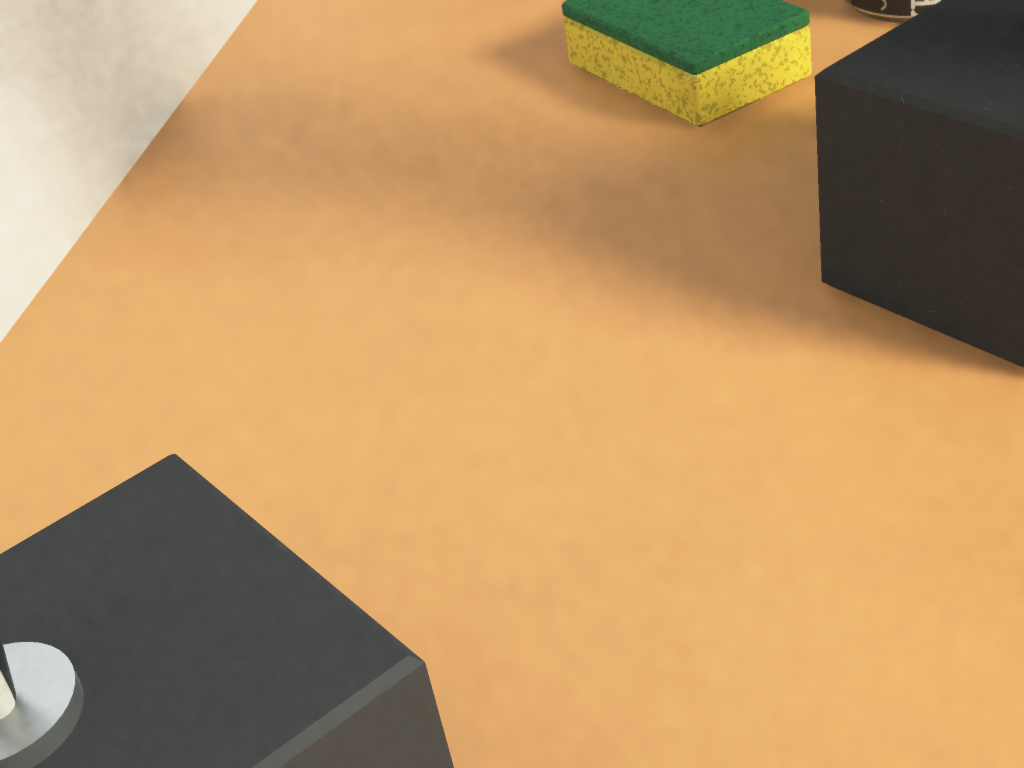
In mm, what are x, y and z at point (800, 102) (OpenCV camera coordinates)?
(112, -109, 571)

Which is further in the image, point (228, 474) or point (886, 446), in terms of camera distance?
point (228, 474)

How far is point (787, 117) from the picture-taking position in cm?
56.3

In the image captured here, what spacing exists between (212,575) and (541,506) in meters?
0.127

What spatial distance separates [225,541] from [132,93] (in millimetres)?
360

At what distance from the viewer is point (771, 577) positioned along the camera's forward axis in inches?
14.62

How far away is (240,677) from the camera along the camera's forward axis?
276 mm

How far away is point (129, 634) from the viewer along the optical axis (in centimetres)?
28.9

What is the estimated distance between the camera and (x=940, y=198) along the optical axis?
1.352 feet

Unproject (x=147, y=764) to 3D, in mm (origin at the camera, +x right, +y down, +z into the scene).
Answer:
(-65, 68, 262)

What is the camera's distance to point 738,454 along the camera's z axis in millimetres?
411

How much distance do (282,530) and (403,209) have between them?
175 mm

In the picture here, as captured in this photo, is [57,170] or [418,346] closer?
[418,346]

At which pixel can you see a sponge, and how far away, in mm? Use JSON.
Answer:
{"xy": [691, 50], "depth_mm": 557}

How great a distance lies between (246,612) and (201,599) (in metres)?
0.011

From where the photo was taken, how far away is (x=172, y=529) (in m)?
0.313

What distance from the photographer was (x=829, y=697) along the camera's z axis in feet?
1.110

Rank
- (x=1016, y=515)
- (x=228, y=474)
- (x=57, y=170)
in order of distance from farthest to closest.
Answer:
(x=57, y=170)
(x=228, y=474)
(x=1016, y=515)
